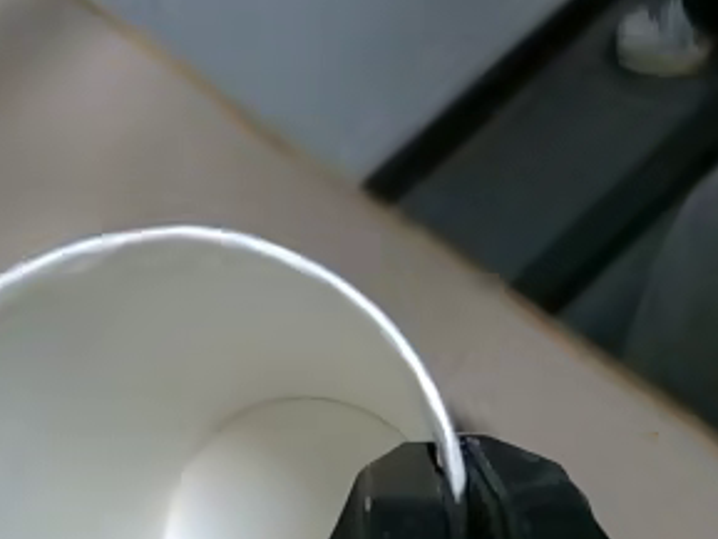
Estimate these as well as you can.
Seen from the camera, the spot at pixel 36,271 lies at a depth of 0.108 metres.
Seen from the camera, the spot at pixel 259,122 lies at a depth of 0.425 metres.
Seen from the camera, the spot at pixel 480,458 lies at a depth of 0.083 metres.
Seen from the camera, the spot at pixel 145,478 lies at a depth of 0.148 metres.
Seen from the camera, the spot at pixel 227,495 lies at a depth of 0.154 metres.
